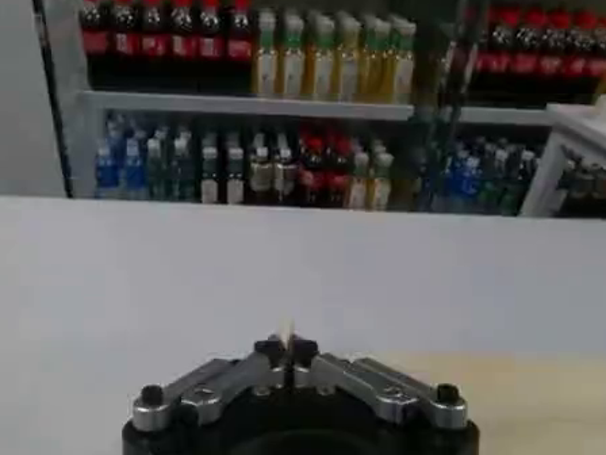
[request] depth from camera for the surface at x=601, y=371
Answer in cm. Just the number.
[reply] 34.1
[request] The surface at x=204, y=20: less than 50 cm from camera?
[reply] No.
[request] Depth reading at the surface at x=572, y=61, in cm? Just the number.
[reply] 126.6
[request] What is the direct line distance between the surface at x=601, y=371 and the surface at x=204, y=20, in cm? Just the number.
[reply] 105.8
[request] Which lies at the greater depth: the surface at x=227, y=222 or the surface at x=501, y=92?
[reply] surface at x=501, y=92
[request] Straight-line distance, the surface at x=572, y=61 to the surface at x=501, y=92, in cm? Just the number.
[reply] 18.8
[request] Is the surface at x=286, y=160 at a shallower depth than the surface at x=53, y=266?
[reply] No.
